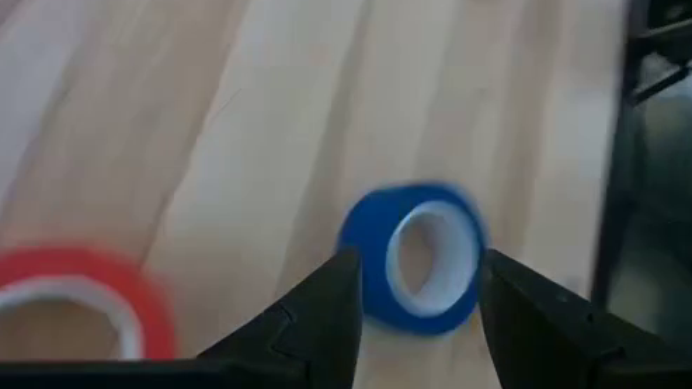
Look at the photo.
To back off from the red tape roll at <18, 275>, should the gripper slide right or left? Right
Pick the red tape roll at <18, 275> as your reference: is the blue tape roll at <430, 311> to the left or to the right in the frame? Right
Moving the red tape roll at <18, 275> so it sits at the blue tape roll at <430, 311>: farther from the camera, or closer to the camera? Farther
